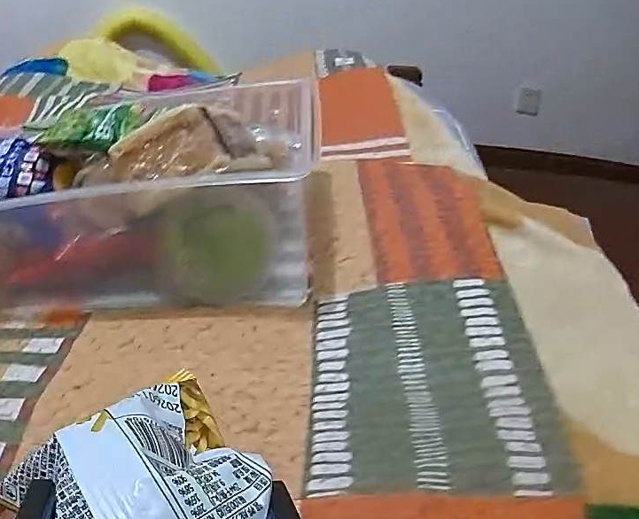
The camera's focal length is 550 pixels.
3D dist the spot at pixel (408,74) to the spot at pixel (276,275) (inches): 34.2
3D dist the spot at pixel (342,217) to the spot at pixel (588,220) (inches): 59.3
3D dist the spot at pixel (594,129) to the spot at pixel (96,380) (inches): 78.8
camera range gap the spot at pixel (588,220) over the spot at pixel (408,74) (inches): 21.7
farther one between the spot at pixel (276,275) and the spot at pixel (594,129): spot at pixel (594,129)
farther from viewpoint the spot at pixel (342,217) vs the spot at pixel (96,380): spot at pixel (342,217)
